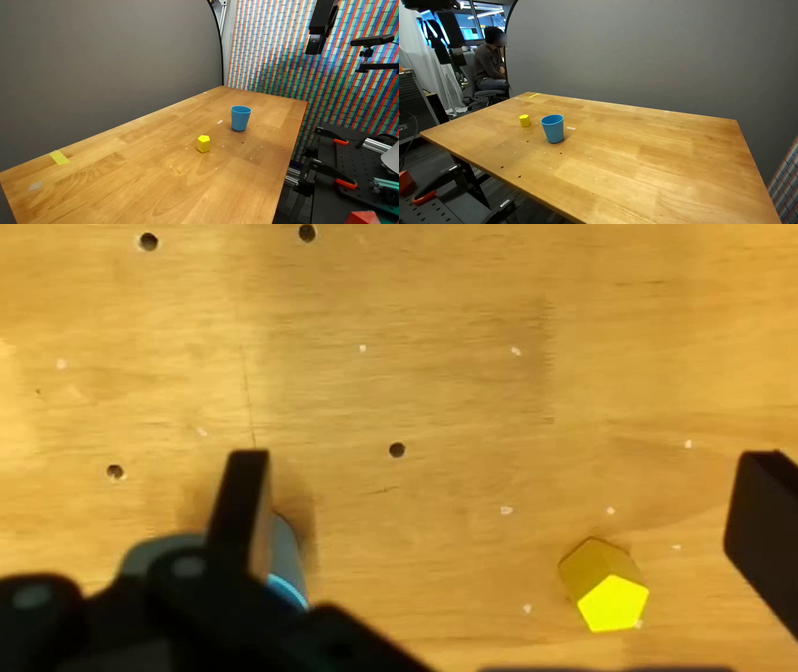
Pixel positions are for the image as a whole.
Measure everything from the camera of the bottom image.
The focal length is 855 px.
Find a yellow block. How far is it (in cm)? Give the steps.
Location: (605, 590)
Edges: (582, 541), (627, 629)
Size in pixels = sqrt((627 - 582)^2 + (629 - 541)^2) = 99 px
Physical size: about 5.8 cm
Depth = focal length * physical size / size in pixels = 855 * 5.8 / 99 = 50.1 cm
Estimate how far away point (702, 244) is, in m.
0.458
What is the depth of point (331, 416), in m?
0.484
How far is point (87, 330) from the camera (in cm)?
46.1
